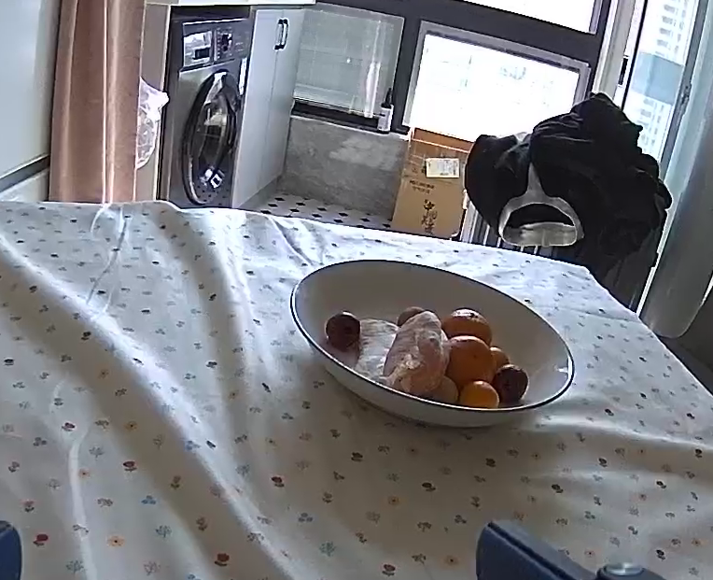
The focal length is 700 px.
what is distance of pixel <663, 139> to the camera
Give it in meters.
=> Maybe 1.712 meters.
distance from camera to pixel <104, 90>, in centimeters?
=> Somewhere near 133.0 centimeters.
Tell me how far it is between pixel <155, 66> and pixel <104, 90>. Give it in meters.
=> My estimate is 0.430 meters.
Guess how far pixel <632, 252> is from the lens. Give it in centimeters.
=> Looks like 140.3 centimeters.
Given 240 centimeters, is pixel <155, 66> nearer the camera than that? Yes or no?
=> yes
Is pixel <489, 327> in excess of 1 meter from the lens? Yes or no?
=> no
